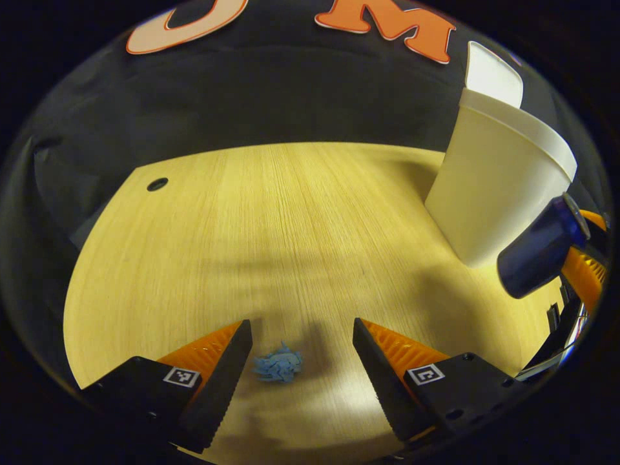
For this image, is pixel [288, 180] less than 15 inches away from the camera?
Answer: yes
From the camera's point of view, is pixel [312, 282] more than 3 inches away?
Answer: yes
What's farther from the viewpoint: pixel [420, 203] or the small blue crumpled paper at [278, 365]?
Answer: pixel [420, 203]
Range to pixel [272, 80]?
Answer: around 11.0 inches
